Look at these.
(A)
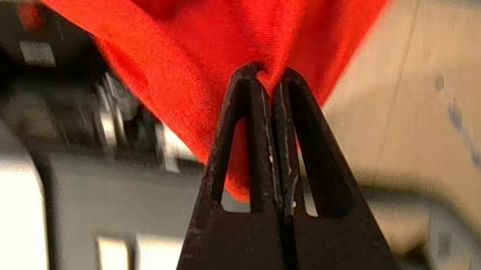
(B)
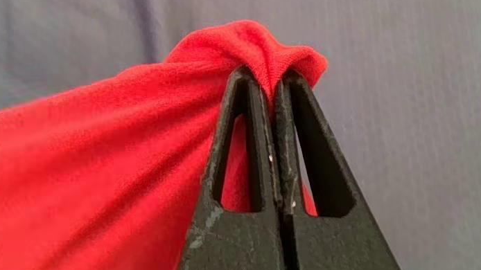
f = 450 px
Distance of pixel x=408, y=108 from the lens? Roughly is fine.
27 cm
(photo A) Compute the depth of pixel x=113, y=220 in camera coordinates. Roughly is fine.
25 cm
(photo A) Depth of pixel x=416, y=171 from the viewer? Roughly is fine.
84 cm
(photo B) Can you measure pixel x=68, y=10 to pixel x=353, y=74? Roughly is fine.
20 cm
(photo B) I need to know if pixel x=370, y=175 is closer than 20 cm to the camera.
no
